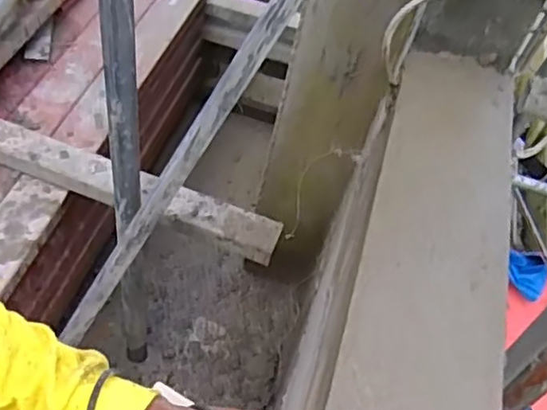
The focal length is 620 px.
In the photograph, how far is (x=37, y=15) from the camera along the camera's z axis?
1471 mm

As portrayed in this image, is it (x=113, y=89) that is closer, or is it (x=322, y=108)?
(x=113, y=89)

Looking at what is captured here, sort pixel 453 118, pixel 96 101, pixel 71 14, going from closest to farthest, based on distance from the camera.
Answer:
1. pixel 453 118
2. pixel 96 101
3. pixel 71 14

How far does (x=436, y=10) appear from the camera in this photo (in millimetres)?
800

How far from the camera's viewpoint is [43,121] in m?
1.353

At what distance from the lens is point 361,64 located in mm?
1128

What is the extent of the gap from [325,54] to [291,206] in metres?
0.407

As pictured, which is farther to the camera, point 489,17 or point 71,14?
point 71,14

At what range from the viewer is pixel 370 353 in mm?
546

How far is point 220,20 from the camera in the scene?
1.836 meters

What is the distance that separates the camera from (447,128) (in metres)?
0.770

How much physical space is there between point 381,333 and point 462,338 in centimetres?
7.7

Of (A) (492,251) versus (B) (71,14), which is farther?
(B) (71,14)

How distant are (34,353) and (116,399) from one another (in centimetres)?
5.7

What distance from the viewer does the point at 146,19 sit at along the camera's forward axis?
5.375 feet

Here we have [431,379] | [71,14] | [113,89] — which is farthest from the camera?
[71,14]

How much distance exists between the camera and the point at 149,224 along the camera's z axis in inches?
40.34

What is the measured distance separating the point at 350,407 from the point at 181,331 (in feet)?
3.630

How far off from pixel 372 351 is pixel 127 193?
2.146 feet

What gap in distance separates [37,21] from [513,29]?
1.118 meters

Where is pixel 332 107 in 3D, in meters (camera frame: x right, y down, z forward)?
(0.116, -0.191, 1.232)

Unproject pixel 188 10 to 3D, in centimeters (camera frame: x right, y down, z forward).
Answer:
(-22.3, -50.8, 164.3)

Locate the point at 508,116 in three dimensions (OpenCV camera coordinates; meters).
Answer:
(0.302, -0.113, 0.808)
